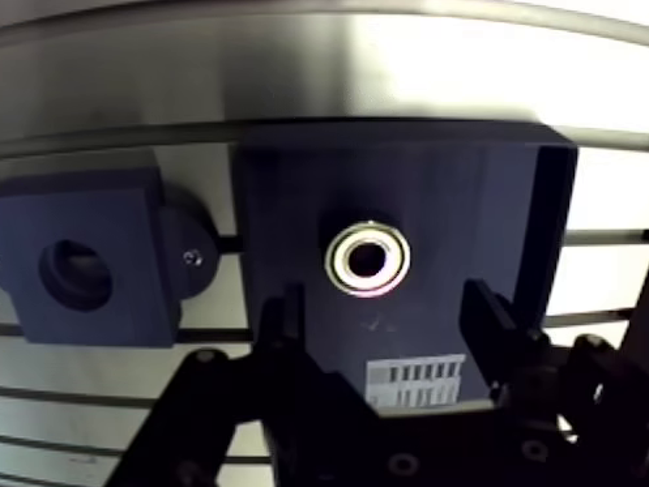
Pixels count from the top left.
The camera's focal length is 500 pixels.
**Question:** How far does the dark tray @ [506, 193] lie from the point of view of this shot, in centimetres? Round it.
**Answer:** 20 cm

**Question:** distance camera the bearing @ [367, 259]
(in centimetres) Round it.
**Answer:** 20 cm

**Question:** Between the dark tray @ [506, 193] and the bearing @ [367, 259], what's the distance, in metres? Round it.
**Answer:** 0.06 m

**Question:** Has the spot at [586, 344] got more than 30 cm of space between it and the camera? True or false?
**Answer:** false

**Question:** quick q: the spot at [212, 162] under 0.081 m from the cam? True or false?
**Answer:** false

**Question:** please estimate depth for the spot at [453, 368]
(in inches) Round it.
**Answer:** 10 in

